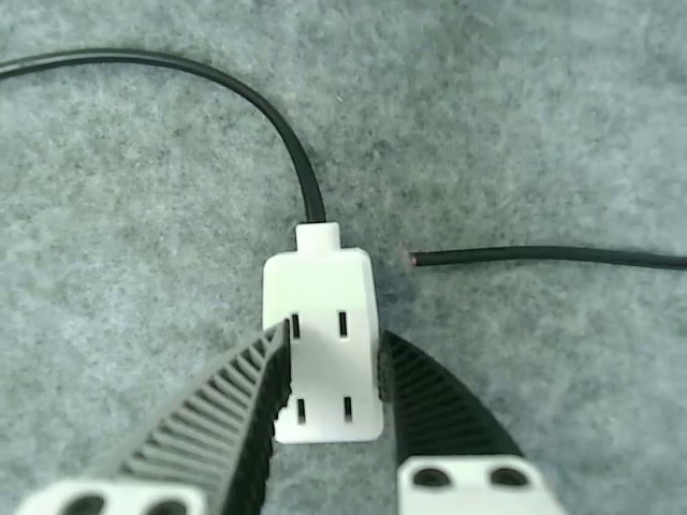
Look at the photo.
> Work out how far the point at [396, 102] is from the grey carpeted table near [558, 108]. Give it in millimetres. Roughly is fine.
about 49 millimeters
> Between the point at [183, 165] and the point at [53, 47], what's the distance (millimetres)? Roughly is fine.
about 45 millimeters
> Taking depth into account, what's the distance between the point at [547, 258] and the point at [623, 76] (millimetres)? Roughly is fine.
about 59 millimeters
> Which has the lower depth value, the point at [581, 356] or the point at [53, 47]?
the point at [53, 47]
